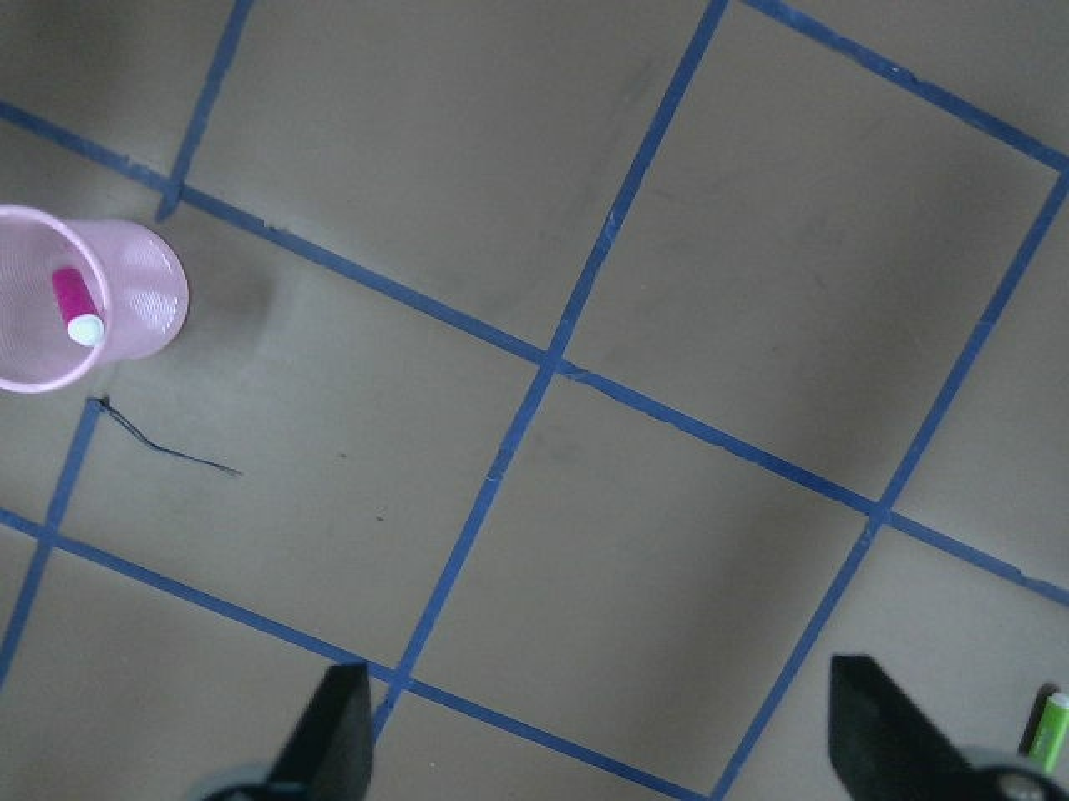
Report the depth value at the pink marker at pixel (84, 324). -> roughly 14.2 inches
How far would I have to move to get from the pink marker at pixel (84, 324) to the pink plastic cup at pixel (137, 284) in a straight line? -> roughly 2.0 inches
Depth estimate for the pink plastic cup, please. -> roughly 15.9 inches
